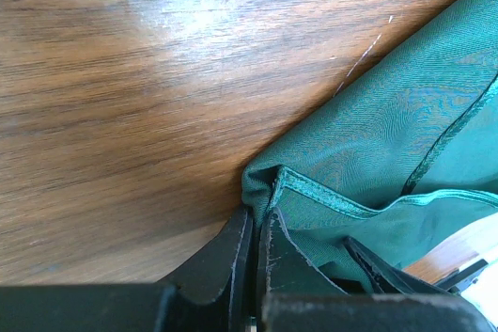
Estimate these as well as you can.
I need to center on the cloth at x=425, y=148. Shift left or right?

Right.

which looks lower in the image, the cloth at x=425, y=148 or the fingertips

The fingertips.

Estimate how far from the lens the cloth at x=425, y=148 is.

About 19.1 centimetres.

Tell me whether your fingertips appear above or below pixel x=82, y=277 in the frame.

Above.

